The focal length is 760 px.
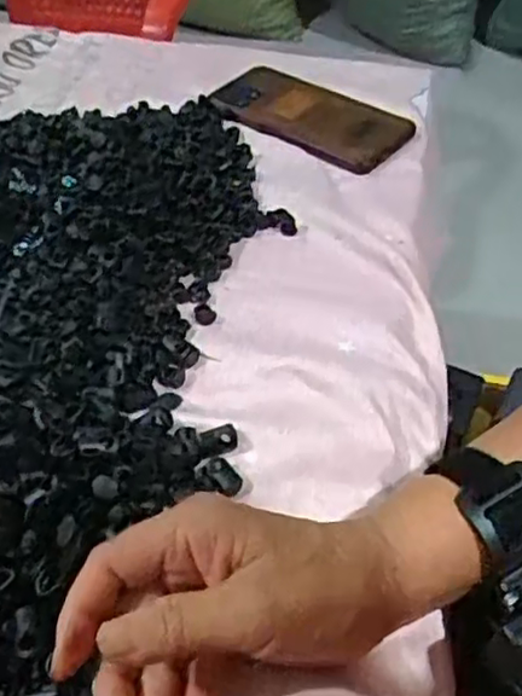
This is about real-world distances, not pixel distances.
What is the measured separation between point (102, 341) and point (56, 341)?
0.084 ft

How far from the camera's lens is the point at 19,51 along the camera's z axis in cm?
70.4

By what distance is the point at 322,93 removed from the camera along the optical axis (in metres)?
0.637

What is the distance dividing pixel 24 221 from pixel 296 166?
20.3 centimetres

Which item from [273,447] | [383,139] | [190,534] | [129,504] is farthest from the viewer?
[383,139]

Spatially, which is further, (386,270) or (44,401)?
(386,270)

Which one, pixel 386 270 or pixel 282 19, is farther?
pixel 282 19

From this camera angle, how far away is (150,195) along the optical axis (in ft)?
1.654

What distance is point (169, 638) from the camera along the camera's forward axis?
27.2cm

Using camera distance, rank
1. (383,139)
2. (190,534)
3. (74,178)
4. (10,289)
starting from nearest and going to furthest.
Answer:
(190,534) → (10,289) → (74,178) → (383,139)

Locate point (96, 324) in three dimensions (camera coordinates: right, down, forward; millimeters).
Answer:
(-94, -14, 432)

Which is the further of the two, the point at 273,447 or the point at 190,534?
the point at 273,447

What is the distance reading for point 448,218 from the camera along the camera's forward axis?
1.755 m

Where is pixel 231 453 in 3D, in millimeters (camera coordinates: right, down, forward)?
(-15, 55, 394)

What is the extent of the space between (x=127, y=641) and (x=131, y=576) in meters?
0.026

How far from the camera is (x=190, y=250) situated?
19.39 inches

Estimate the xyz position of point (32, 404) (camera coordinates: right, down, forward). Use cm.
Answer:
(-11.7, 2.9, 38.8)

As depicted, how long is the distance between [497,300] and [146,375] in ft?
5.654

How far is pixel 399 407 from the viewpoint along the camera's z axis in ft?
1.391

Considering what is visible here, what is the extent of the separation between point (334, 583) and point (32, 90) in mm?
534

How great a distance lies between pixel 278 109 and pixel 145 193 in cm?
17.8

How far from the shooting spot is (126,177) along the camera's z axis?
1.664ft

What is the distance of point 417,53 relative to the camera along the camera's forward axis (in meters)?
1.785
